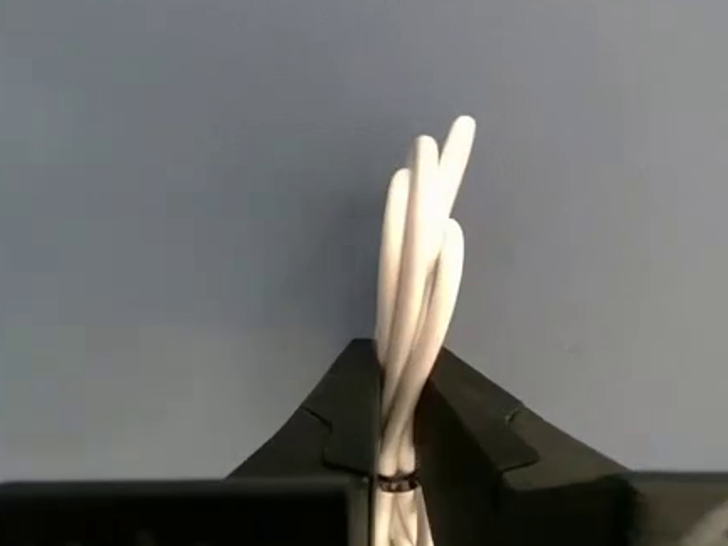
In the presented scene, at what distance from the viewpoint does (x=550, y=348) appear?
16.2 cm

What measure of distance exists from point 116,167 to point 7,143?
23mm

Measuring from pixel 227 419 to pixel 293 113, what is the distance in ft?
0.28

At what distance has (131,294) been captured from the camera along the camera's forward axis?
13.5 cm

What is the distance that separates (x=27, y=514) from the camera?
0.03 meters

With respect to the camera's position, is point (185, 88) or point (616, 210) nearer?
point (185, 88)

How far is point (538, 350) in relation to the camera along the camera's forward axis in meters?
0.16

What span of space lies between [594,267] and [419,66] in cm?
7.4

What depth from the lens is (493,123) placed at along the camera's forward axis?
0.438 feet

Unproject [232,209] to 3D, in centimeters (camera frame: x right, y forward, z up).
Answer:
(-3.1, 13.1, 1.5)

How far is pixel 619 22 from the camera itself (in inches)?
5.08

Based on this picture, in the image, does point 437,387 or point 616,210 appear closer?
point 437,387

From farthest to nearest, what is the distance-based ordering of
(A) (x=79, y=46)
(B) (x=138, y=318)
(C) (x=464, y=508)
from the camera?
1. (B) (x=138, y=318)
2. (A) (x=79, y=46)
3. (C) (x=464, y=508)

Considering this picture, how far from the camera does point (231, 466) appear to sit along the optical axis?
0.524 feet

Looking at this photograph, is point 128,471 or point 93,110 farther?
point 128,471

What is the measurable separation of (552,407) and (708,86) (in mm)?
98

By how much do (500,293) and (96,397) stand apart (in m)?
0.11

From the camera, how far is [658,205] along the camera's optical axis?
15.0cm

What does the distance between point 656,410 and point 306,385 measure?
11.4 centimetres

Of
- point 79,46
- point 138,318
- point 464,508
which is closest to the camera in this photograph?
point 464,508

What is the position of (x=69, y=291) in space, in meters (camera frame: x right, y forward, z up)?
(-0.072, 0.132, -0.004)

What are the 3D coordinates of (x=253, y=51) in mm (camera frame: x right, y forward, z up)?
(-24, 119, 48)

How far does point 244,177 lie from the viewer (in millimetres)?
129
